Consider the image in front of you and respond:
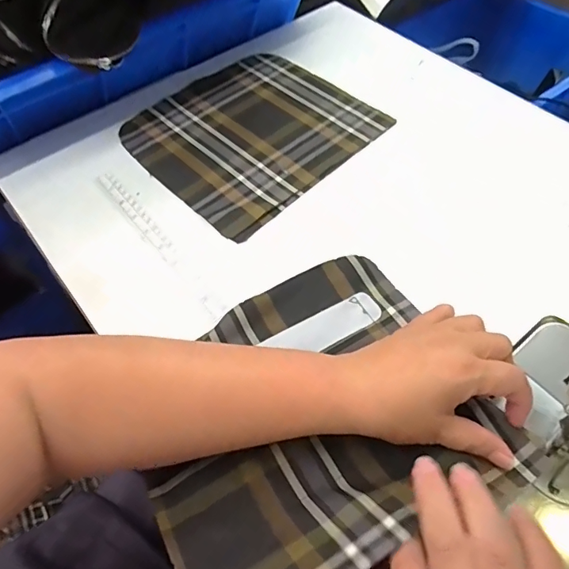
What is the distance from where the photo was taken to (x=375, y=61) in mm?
588

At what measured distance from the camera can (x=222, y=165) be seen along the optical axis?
49.4 cm

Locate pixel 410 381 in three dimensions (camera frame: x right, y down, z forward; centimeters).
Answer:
(8.1, 6.3, 29.5)

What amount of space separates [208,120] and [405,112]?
0.235 meters

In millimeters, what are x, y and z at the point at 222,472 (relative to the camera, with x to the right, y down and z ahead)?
(-44, 132, 320)

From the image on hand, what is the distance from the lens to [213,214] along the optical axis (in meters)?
0.455

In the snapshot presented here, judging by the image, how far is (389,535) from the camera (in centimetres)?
25.8

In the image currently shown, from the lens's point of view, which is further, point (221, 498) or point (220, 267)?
point (220, 267)

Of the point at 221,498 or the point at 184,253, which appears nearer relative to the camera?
the point at 221,498

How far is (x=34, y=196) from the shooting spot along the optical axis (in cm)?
48.8

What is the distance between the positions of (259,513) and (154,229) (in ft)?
0.917

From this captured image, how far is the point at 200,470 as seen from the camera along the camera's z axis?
1.052ft

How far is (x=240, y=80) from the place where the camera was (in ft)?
1.908

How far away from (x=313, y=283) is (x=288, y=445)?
14.0 centimetres

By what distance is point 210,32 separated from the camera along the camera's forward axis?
1.940ft

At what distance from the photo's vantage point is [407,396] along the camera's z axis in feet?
0.962

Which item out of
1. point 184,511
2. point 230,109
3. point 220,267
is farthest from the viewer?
point 230,109

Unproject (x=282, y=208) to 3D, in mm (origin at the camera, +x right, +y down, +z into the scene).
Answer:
(-2, -77, 461)

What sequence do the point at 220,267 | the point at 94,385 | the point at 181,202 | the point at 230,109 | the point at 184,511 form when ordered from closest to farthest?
the point at 94,385
the point at 184,511
the point at 220,267
the point at 181,202
the point at 230,109

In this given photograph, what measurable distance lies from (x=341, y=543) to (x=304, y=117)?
441 mm

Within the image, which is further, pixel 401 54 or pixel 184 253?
pixel 401 54

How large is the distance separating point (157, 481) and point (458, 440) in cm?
21.0

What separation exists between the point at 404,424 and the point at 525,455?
0.314ft
